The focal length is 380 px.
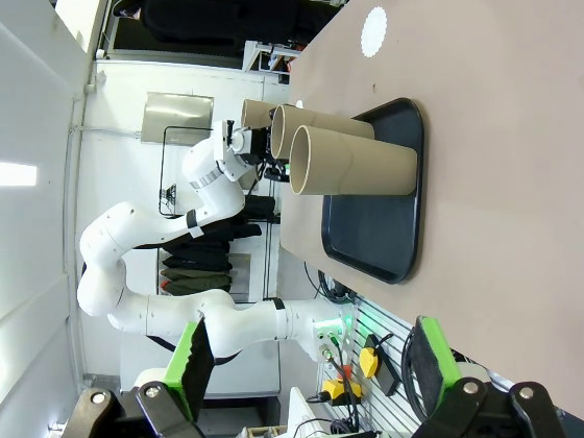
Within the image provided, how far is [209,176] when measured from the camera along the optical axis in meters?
0.840

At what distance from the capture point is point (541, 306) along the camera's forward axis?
277mm

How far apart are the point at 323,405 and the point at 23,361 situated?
111.57 inches

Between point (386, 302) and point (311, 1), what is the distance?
2.470 metres

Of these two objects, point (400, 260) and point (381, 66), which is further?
point (381, 66)

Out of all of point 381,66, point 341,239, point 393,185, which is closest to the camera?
point 393,185

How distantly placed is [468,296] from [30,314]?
3.563 meters

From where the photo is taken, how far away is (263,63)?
12.599 ft

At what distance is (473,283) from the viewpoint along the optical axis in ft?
1.214

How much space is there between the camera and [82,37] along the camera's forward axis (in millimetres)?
3492

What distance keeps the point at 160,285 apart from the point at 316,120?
151.17 inches

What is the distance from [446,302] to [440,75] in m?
0.281

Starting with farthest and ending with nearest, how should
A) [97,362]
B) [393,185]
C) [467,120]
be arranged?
1. [97,362]
2. [393,185]
3. [467,120]

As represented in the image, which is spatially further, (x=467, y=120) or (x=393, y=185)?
(x=393, y=185)

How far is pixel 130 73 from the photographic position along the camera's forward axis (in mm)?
3975

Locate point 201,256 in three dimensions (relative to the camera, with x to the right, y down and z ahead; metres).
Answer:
(-0.945, 0.386, 3.875)

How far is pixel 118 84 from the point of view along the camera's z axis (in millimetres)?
3945

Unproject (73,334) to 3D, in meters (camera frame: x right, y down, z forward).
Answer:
(-2.549, 1.332, 3.756)

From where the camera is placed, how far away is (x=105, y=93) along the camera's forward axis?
3916 mm

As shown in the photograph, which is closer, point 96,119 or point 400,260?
point 400,260

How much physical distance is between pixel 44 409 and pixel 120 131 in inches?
123.02

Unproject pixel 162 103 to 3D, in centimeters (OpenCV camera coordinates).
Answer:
(-149.1, -131.7, 402.9)

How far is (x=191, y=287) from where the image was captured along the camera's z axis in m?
3.848
